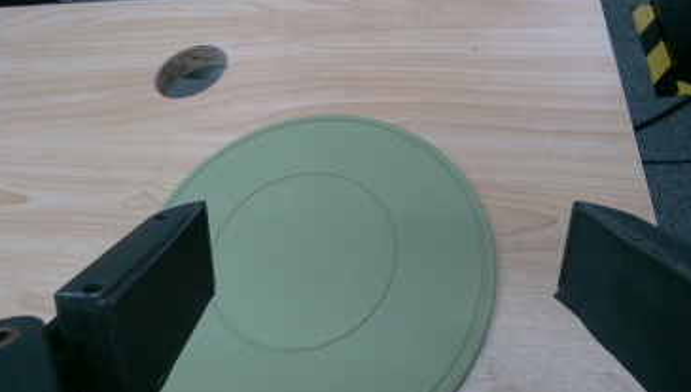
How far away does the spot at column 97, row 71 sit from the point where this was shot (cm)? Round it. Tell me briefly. The camera sees the spot at column 97, row 71 at a depth of 29 cm.
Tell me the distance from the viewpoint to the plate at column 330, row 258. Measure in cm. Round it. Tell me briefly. Along the camera's viewing axis, the plate at column 330, row 258 is 18 cm out.
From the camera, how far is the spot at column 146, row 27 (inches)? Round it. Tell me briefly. The spot at column 146, row 27 has a depth from the camera of 12 in.
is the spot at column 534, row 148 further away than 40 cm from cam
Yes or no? No
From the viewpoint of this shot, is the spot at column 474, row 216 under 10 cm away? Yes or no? No
